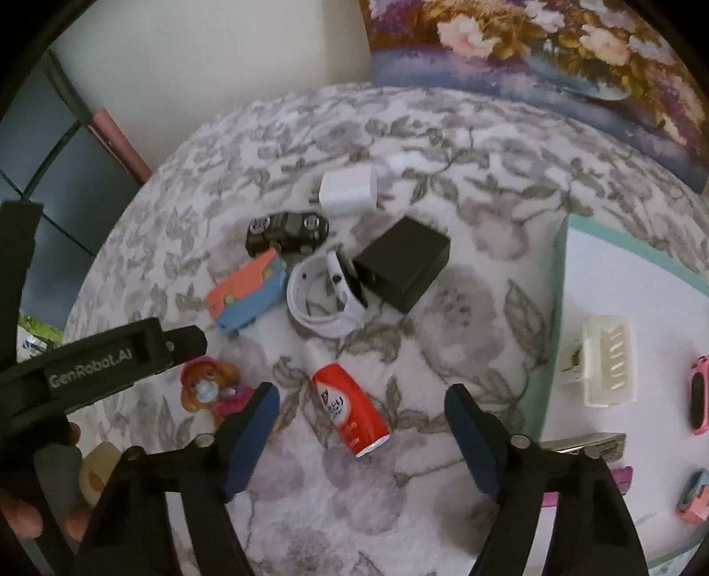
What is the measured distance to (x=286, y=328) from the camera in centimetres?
19.0

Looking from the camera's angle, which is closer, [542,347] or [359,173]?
[542,347]

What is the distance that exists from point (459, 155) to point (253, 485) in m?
0.325

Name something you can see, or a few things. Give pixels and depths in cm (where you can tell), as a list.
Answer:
- cream clip (607, 359)
- coiled white cable (319, 305)
- white cube charger (348, 192): 19.8 cm
- black toy car (288, 230): 19.9 cm
- black box (401, 268): 15.4 cm

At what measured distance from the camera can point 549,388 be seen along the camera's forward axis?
11.0cm

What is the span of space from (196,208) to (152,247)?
0.091 metres

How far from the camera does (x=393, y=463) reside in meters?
0.138

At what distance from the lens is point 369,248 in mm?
165

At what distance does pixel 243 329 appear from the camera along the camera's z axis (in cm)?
19.9

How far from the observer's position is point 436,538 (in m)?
0.112

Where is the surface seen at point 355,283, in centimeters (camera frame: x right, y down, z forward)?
(-0.2, -1.8, 17.2)

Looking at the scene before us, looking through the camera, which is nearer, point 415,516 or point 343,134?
point 415,516

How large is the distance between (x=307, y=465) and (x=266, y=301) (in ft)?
0.380

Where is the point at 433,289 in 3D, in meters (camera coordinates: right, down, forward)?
(0.049, -0.015, 0.174)

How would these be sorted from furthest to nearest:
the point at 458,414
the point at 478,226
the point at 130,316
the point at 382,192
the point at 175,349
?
1. the point at 130,316
2. the point at 382,192
3. the point at 478,226
4. the point at 175,349
5. the point at 458,414

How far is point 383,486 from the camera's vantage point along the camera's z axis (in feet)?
0.437

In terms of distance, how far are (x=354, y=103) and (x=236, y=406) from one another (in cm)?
40.8

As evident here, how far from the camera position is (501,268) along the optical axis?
0.167m
